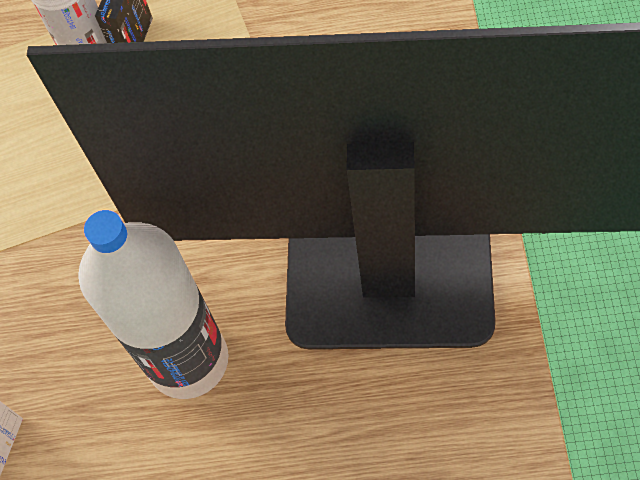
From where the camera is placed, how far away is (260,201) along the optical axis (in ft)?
2.962

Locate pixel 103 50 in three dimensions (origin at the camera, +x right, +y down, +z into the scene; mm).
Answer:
(-156, -136, 702)

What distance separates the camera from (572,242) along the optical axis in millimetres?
1828

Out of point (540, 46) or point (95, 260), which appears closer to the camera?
point (540, 46)

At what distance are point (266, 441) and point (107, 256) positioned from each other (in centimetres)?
31.2

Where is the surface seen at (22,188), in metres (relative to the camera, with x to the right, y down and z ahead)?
(-0.348, -0.060, 1.143)

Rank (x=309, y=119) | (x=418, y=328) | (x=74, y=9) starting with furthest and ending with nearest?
(x=74, y=9) → (x=418, y=328) → (x=309, y=119)

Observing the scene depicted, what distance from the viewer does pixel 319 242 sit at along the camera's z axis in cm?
107.0

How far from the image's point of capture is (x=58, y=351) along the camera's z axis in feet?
3.450

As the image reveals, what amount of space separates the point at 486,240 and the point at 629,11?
1198 millimetres

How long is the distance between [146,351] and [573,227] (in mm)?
419

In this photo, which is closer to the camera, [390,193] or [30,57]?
[30,57]

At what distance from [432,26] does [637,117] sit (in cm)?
47.6

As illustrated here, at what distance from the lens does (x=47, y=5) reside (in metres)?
1.092

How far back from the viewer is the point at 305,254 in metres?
1.065

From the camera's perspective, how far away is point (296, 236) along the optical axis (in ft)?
3.174

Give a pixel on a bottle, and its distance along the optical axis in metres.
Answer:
(152, 305), 0.807 metres

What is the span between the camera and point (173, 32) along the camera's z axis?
1224 millimetres

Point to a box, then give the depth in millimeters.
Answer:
[124, 20], 1154 millimeters
